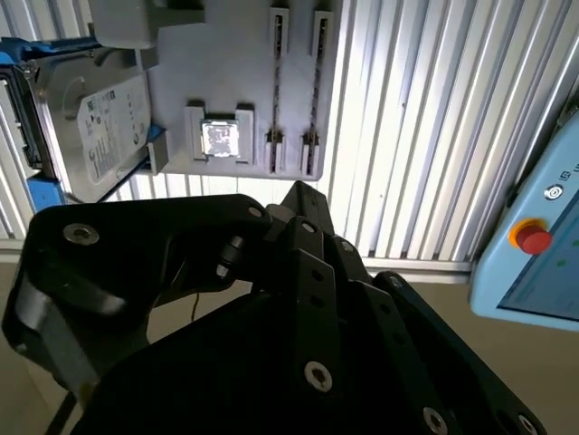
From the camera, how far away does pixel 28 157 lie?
212 mm

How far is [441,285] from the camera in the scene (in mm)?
465

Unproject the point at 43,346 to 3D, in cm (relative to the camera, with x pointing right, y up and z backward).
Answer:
(-5.0, -2.6, -7.2)

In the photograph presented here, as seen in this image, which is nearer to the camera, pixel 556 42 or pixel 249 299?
pixel 249 299

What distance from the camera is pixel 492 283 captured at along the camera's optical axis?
1.352 feet

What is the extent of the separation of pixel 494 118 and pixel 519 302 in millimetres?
229

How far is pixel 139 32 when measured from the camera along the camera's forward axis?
188 mm

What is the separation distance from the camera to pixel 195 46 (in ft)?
1.029

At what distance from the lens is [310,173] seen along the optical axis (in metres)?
0.349

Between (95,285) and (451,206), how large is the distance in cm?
40.3

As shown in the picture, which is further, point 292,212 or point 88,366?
point 292,212

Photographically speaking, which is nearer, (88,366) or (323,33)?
(88,366)

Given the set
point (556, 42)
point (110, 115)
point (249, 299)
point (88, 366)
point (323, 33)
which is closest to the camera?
point (88, 366)

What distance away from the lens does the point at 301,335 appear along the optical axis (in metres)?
0.070

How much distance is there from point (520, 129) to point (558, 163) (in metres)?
0.048

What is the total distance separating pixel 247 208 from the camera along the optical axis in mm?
112

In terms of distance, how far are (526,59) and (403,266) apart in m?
0.252

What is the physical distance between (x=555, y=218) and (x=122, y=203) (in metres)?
0.423

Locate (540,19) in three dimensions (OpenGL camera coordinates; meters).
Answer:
(0.218, 0.170, -0.306)

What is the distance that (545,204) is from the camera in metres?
0.359

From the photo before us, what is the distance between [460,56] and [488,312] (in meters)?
0.300

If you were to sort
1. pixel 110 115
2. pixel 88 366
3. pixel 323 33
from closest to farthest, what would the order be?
pixel 88 366 < pixel 110 115 < pixel 323 33

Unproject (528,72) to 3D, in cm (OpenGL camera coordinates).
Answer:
(22.3, 13.3, -32.9)
